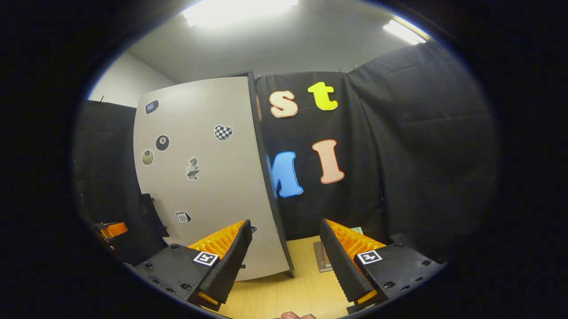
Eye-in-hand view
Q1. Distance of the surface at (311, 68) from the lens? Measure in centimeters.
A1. 95.9 cm

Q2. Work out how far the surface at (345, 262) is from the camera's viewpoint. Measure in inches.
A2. 2.5 in

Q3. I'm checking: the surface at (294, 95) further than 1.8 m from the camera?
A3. no

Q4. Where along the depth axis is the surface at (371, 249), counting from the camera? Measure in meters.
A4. 0.072 m

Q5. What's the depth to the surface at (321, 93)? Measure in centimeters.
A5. 89.6 cm

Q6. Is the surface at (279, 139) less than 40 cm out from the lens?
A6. no

